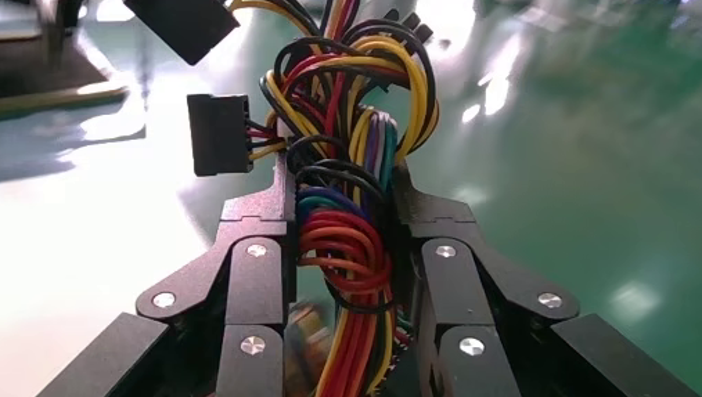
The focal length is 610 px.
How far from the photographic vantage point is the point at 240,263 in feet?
0.34

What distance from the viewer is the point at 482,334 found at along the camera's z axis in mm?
90

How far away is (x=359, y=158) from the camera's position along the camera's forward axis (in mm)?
137

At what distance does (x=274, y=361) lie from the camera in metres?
0.08

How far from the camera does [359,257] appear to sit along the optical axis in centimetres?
13.1

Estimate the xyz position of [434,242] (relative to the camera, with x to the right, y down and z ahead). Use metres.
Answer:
(0.015, 0.008, 0.113)

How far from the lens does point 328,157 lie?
0.14 metres

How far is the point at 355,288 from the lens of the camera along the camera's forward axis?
0.13m

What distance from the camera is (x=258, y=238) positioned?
0.368ft

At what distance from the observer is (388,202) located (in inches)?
5.28
